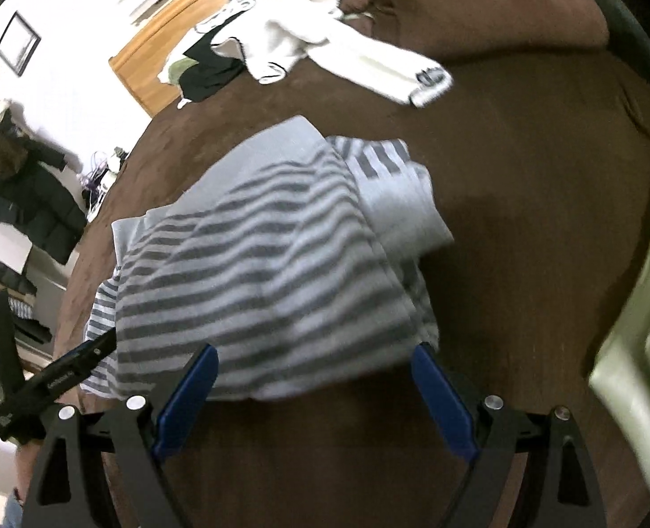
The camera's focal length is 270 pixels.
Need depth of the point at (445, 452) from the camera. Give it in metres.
0.117 m
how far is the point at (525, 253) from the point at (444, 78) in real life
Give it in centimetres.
22.1 cm
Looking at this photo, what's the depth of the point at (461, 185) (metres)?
0.192 m
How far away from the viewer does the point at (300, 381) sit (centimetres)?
14.2 cm
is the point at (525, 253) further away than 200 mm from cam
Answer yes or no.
no
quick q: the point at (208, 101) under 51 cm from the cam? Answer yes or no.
no
